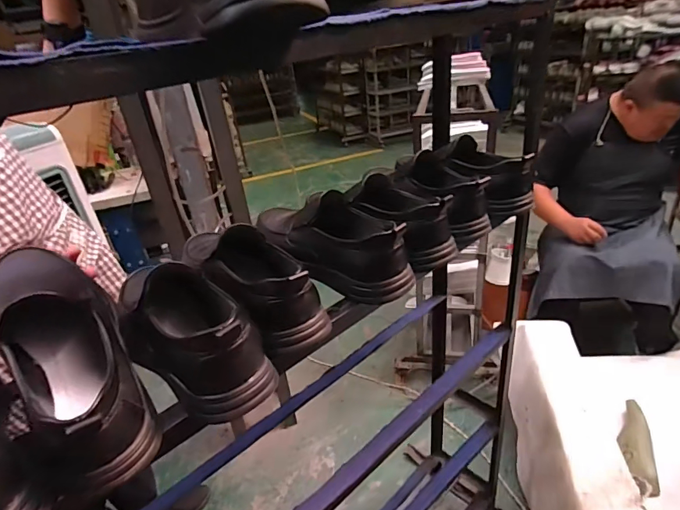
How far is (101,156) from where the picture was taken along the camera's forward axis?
1.997 metres

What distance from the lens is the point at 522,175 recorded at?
0.647 meters

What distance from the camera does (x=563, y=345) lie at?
4.420 feet

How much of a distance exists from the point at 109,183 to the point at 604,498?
2.273 meters

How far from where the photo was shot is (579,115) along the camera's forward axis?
5.083 feet

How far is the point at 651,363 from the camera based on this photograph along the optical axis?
4.385 feet

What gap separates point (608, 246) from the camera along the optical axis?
1.469 m

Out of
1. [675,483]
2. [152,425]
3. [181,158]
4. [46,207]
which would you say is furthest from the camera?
[181,158]

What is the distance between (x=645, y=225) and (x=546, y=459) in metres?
0.961

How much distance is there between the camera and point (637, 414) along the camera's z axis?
3.800 ft

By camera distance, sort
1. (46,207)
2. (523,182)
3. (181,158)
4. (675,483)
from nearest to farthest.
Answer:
(523,182) → (46,207) → (675,483) → (181,158)

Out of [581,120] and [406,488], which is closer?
[406,488]

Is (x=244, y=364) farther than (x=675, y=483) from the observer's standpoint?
No

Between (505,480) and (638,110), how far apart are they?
126.0 centimetres

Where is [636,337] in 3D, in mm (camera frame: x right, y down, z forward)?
(1143, 320, 1629)

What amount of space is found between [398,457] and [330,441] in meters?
0.286

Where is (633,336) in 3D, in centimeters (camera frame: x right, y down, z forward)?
(114.1, 31.8, 164.0)

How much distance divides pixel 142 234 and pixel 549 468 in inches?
74.31

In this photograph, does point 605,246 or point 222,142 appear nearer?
point 222,142

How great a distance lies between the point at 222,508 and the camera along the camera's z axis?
1307 millimetres

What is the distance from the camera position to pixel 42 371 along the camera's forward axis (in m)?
0.397

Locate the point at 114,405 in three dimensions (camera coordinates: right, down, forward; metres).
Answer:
(-0.173, 0.116, 0.322)

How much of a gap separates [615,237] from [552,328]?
43.4cm
